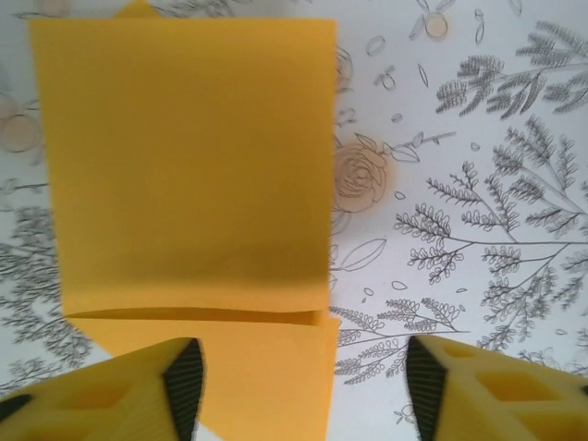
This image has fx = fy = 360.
(1) The paper near (192, 183) and the point at (235, 69): distance? Reply in plain English.
Solution: The segment joining the paper near (192, 183) and the point at (235, 69) has a length of 4.0 centimetres.
(2) The point at (177, 34) and the point at (52, 44): distance? Reply in plain English.
Solution: The segment joining the point at (177, 34) and the point at (52, 44) has a length of 3.9 centimetres.
(3) The point at (182, 426) and the point at (355, 286): distance? Reply in plain English.
Solution: The segment joining the point at (182, 426) and the point at (355, 286) has a length of 8.3 centimetres.
(4) The point at (116, 324) and the point at (18, 17): distance? Reply in plain English.
Solution: The segment joining the point at (116, 324) and the point at (18, 17) has a length of 10.4 centimetres.
